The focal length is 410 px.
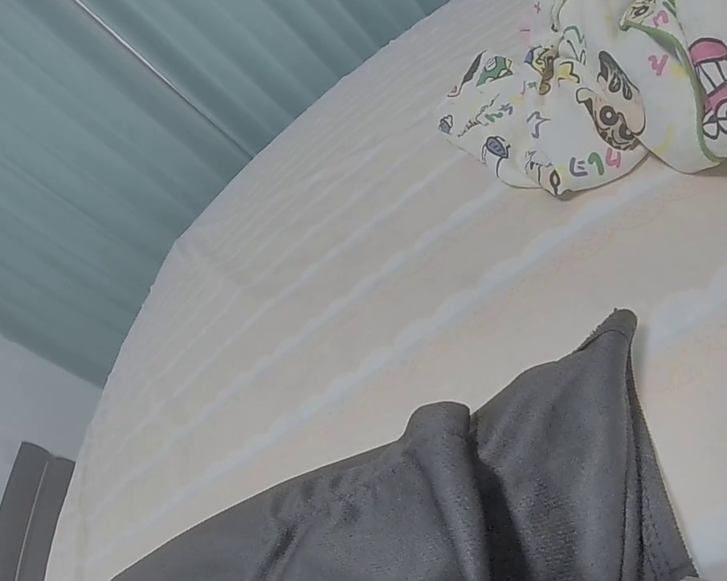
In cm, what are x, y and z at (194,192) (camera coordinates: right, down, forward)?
(-67.5, -39.5, 168.1)

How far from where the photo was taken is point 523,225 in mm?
220

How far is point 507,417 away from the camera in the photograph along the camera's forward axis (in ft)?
0.44

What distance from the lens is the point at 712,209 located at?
0.462 feet

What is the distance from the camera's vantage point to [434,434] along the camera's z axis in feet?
0.47

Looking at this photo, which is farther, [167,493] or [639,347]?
[167,493]

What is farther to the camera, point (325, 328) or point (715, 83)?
point (325, 328)

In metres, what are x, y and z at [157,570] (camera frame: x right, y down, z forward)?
(-0.158, 0.185, 0.248)

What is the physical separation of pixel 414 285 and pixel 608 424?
0.16 m

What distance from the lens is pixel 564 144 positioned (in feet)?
0.65

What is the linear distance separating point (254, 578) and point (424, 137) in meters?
0.38

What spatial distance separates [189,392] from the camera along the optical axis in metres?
0.44

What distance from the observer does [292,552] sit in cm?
17.6

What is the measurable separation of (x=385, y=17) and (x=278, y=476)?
1484 mm

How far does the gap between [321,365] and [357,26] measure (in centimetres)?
140.6

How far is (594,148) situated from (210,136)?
5.256 ft

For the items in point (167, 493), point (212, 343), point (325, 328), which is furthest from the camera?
point (212, 343)

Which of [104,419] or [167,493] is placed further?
[104,419]

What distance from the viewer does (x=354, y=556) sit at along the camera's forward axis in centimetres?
14.7

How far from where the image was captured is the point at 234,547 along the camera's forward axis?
0.20 m

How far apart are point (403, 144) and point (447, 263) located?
227 millimetres

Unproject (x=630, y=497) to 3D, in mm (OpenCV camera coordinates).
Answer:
(74, 57, 91)

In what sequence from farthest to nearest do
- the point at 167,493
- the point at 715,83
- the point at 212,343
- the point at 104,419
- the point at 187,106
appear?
the point at 187,106 > the point at 104,419 > the point at 212,343 > the point at 167,493 > the point at 715,83
